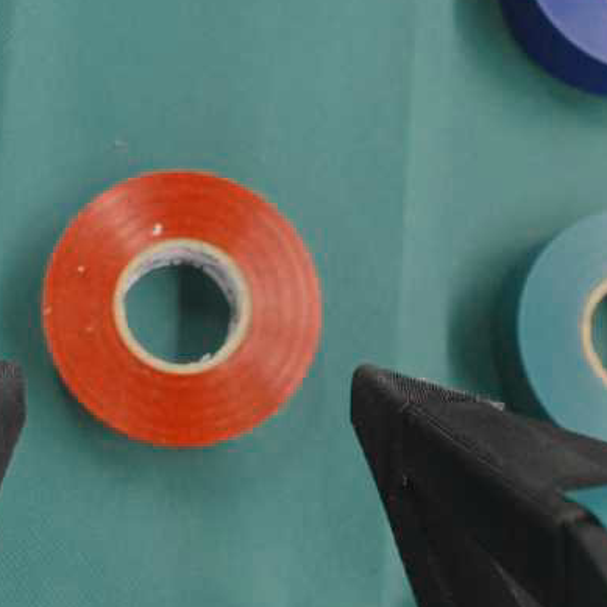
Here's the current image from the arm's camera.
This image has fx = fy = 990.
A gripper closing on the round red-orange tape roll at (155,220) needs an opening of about 0.074 meters.
